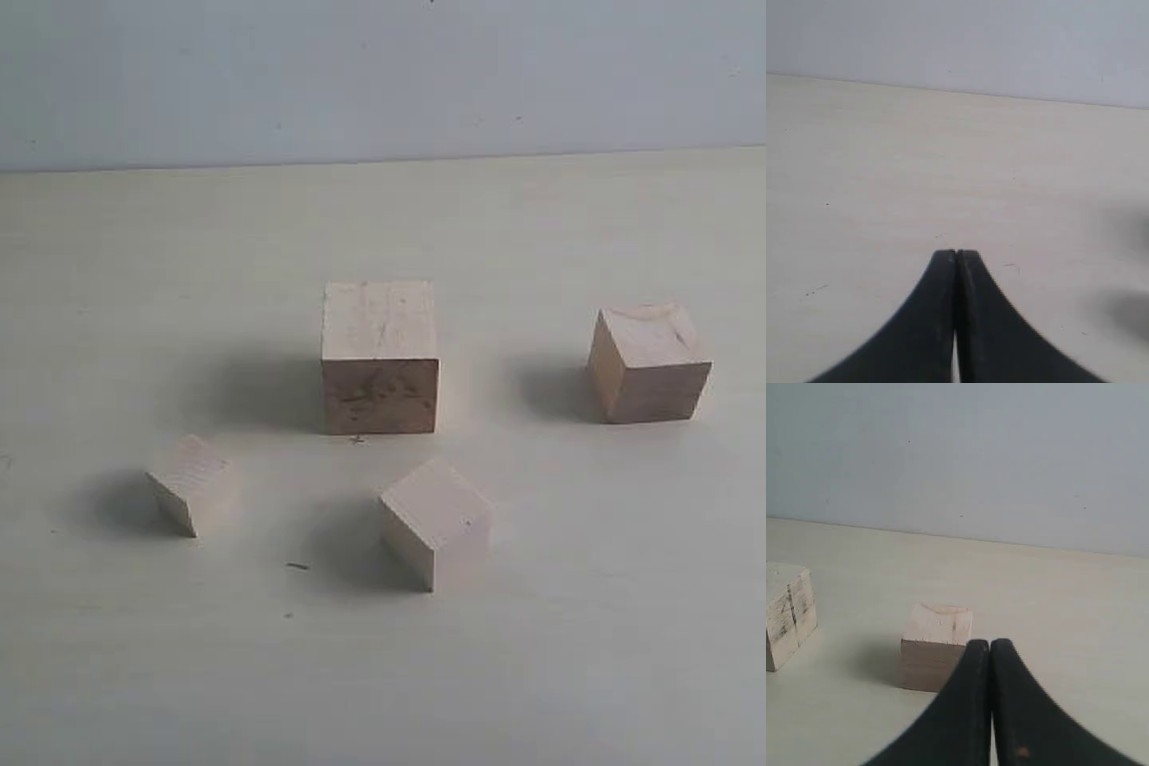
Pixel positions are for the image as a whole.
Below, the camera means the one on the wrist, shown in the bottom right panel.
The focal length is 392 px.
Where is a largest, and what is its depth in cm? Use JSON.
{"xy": [769, 613], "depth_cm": 37.0}
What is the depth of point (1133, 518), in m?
0.674
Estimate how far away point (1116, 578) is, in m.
0.634
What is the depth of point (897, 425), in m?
0.645
